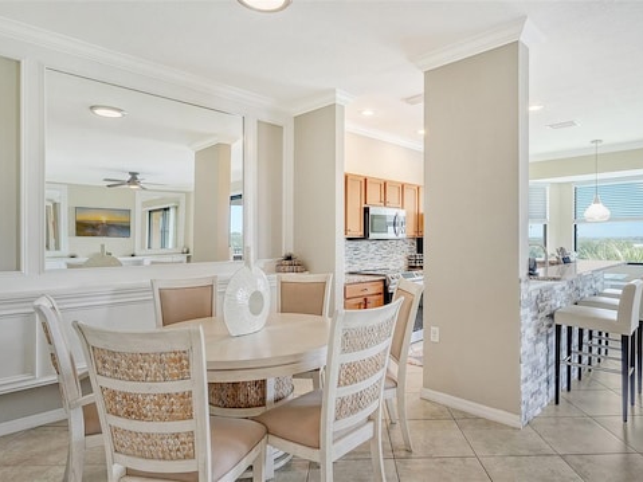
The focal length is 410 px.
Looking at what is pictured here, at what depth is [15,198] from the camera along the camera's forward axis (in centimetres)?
291

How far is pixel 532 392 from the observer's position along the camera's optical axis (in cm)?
272

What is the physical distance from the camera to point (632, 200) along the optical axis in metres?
6.29

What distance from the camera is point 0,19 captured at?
279 cm

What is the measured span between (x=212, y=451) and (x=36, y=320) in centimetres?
198

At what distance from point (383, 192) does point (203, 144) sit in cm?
231

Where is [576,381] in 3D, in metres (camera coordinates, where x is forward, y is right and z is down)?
(3.40, 2.21, 1.22)

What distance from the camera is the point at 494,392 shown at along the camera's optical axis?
270 centimetres

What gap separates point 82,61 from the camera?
3.17 m

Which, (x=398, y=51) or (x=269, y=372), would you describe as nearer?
(x=269, y=372)

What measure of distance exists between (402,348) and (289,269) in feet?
6.71

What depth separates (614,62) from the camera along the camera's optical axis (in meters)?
3.05

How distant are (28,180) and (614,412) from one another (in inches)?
171

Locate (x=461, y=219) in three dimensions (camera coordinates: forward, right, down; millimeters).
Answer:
(2902, 1010, -155)

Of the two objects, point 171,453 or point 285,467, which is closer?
point 171,453

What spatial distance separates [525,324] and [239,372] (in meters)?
1.93

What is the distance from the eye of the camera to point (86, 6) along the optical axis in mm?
2612

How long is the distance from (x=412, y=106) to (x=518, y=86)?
1715 millimetres

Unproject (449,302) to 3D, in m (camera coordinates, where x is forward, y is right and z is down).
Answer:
(2.97, 0.94, 0.45)

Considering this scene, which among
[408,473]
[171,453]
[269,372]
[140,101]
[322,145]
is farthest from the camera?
[322,145]

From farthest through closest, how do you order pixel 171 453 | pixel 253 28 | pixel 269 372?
pixel 253 28, pixel 269 372, pixel 171 453

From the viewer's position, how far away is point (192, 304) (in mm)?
2856

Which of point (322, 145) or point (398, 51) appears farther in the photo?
point (322, 145)
